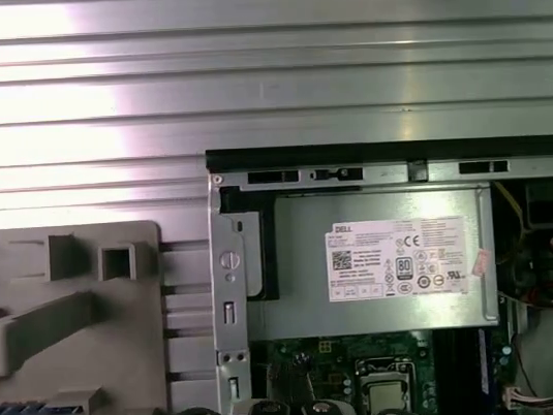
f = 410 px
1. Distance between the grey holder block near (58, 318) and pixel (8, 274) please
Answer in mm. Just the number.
96
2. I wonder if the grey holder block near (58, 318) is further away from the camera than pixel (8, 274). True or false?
false
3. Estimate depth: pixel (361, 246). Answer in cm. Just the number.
22.4
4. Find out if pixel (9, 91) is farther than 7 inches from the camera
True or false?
true
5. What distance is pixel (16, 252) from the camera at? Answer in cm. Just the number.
35.6
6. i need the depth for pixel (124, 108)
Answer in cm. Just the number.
37.7
